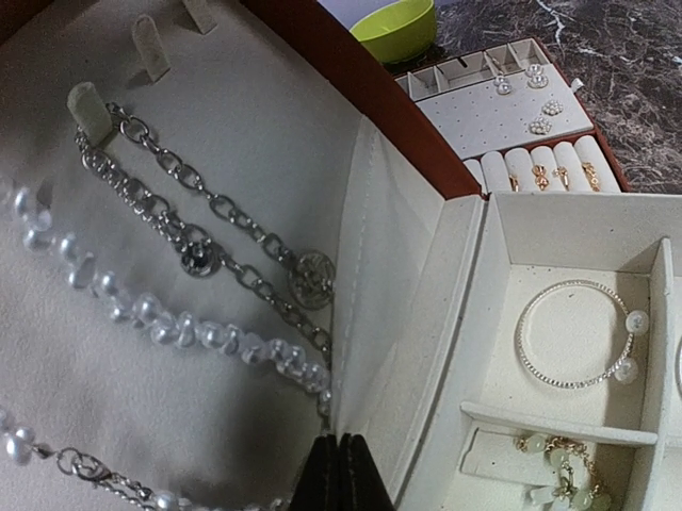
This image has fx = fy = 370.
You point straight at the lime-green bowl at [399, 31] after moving 6.6 cm right and 17.0 cm up.
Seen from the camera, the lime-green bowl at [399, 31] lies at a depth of 33.1 cm.
